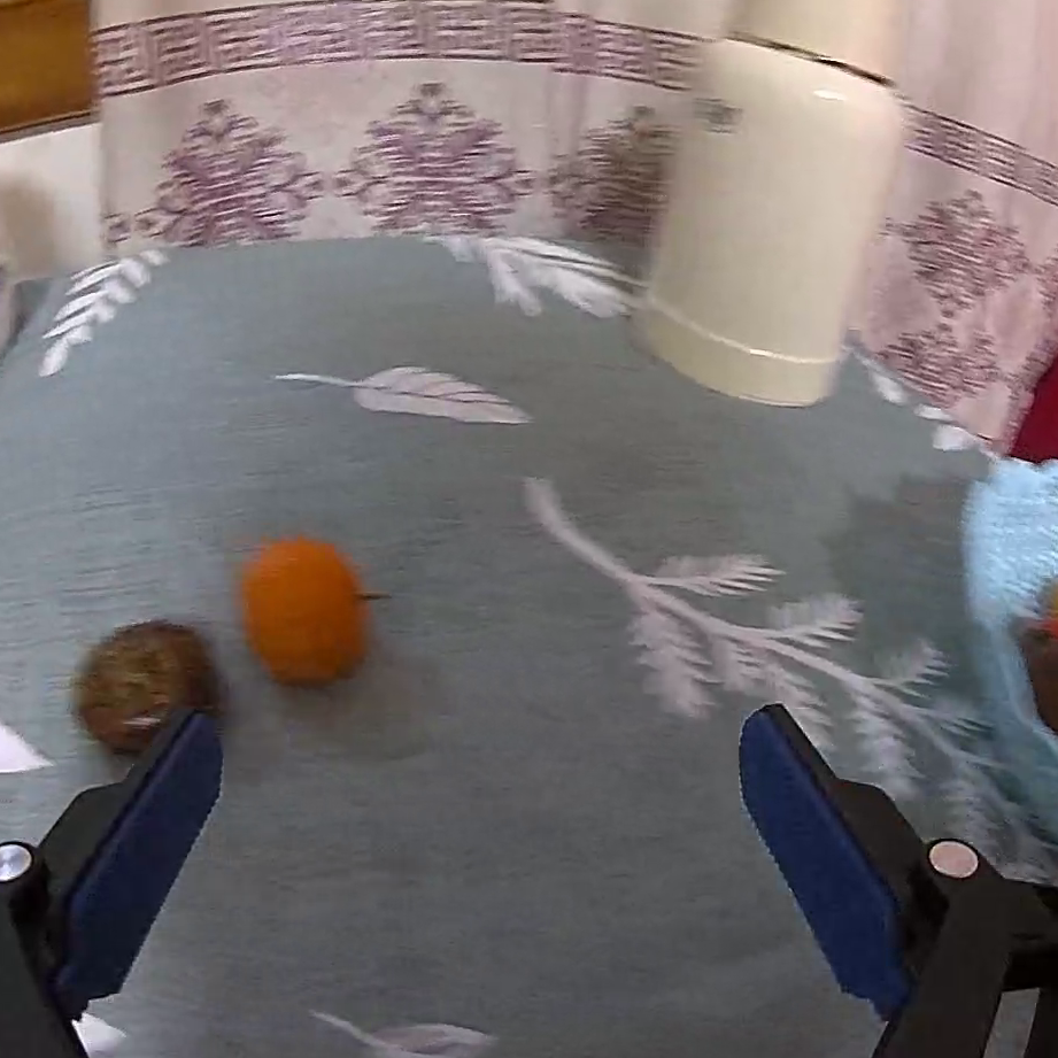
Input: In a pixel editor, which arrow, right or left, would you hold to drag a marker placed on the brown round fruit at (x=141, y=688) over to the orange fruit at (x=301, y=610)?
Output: Right
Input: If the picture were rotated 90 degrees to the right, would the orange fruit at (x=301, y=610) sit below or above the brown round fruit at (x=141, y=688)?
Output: Below
